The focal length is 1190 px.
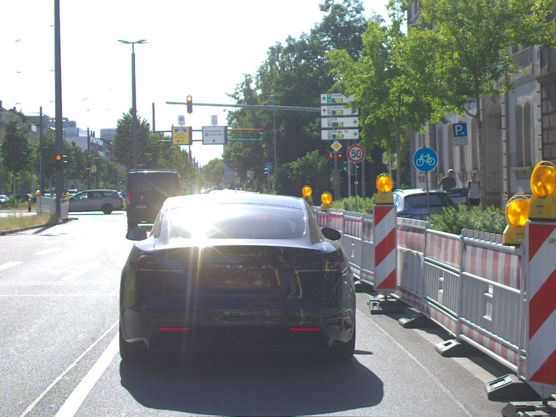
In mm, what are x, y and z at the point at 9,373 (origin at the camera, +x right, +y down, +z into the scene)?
(-2148, 1311, 9531)

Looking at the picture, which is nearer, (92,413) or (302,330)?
(92,413)

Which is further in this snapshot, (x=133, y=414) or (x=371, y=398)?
(x=371, y=398)

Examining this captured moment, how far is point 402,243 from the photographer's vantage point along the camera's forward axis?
47.7 ft

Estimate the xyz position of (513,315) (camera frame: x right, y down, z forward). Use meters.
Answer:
(1.81, 0.82, 9.16)

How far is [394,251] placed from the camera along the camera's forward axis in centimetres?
1453

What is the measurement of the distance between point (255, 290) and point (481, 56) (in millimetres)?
18423

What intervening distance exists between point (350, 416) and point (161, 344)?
1690 millimetres

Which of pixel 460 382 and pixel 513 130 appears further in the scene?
pixel 513 130

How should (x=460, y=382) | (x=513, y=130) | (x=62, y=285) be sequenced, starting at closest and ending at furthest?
(x=460, y=382), (x=62, y=285), (x=513, y=130)

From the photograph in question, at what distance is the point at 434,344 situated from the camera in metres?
11.5

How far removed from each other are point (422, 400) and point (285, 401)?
969 mm

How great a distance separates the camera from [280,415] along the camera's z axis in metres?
7.88

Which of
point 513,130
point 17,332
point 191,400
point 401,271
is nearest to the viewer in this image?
point 191,400

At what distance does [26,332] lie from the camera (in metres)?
12.1

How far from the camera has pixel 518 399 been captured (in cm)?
841

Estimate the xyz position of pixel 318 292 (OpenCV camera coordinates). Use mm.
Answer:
(309, 628, 9001)

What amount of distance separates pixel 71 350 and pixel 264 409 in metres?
3.28

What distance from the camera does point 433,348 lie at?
36.8ft

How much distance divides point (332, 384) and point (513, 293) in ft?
5.12

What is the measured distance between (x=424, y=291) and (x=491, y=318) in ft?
11.5

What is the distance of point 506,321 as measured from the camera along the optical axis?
9.36 metres

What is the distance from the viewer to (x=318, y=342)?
29.6 ft
